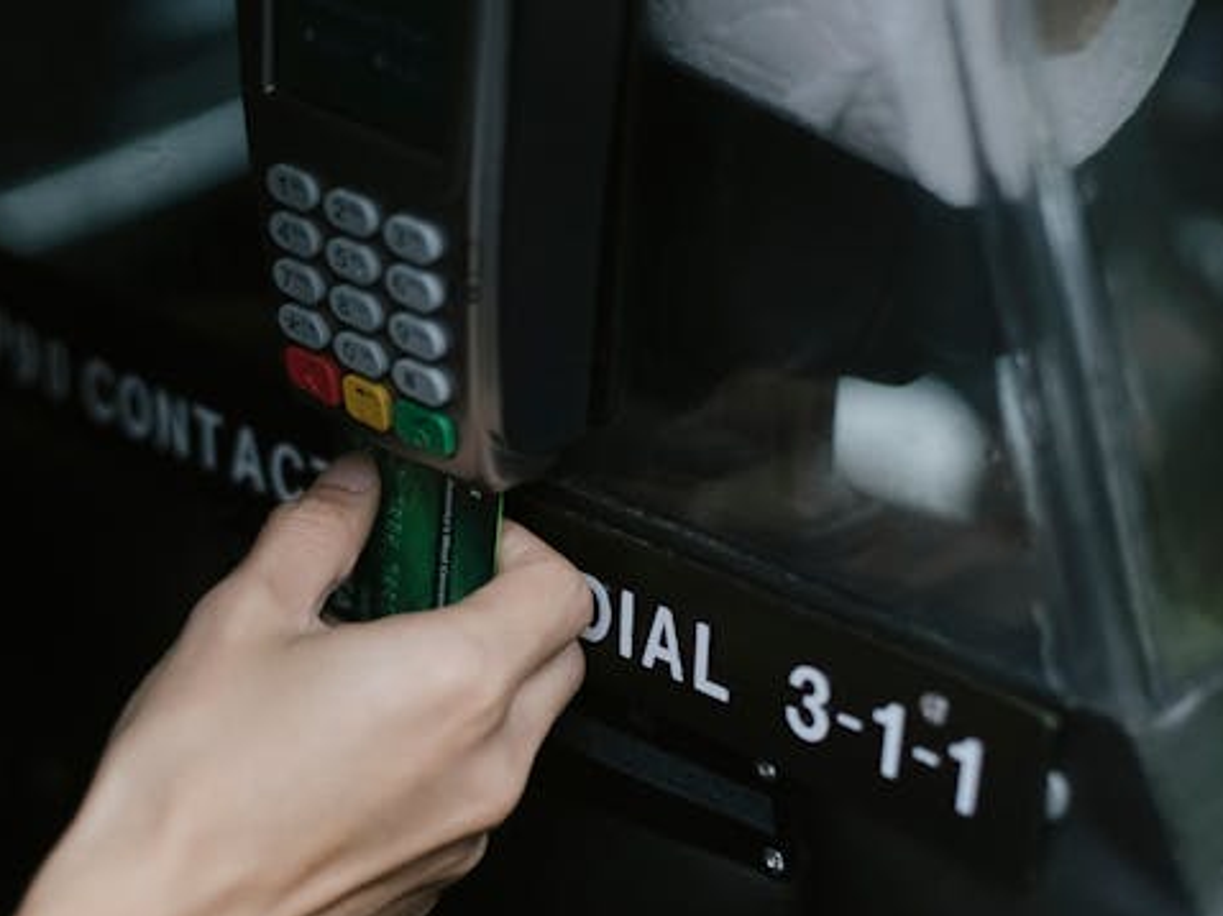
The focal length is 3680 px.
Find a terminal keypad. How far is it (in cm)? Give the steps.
Location: (364, 308)
Edges: (295, 165), (433, 454)
Size in the image = √((433 − 295)² + (454 − 165)²) = 320 px
Real size ≈ 7.6 cm
Distance from the camera = focal length × real size ÷ size in the image = 3680 × 7.6 ÷ 320 = 87.4 cm
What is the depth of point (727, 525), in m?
0.897
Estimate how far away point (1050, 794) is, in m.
0.847
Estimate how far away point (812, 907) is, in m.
0.929
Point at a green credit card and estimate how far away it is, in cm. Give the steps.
Location: (423, 543)
Edges: (356, 617), (472, 487)
Size in the image = √((472 − 356)² + (617 − 487)²) = 174 px
Real size ≈ 4.4 cm
Distance from the camera = focal length × real size ÷ size in the image = 3680 × 4.4 ÷ 174 = 93.1 cm
